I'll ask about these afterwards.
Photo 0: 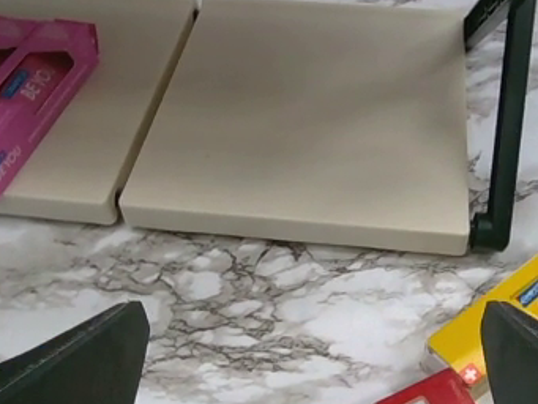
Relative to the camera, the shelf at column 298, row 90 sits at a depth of 477 mm.
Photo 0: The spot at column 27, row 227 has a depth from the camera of 447 mm.
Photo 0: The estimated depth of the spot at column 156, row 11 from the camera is 556 mm.
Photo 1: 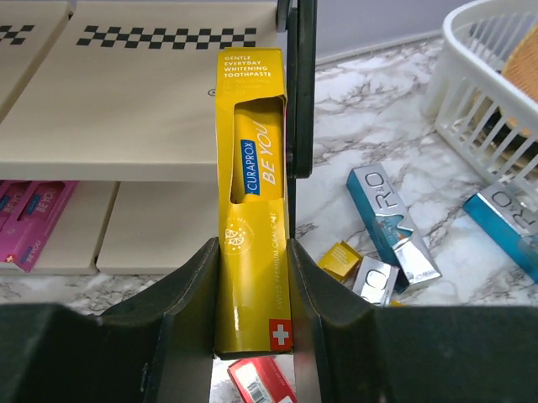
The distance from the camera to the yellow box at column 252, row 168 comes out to 154 mm.
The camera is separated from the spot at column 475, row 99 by 493 mm.
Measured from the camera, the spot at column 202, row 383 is 105 mm away.
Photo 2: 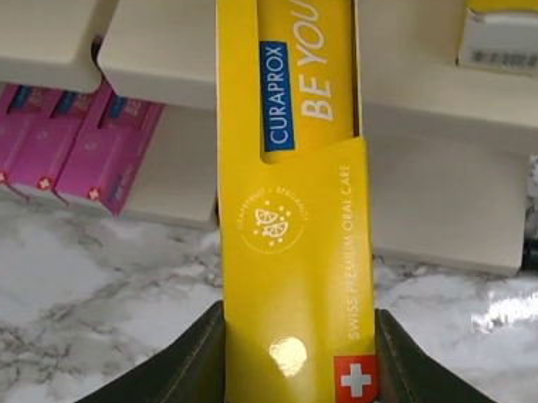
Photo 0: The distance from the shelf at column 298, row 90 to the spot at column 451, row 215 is 159 mm.
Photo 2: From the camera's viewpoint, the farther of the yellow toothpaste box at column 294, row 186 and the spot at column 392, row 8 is the spot at column 392, row 8.
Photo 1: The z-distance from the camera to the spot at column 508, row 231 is 455 mm.
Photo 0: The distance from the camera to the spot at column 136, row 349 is 149 mm.
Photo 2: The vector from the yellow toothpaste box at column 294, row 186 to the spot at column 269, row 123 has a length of 18 mm.
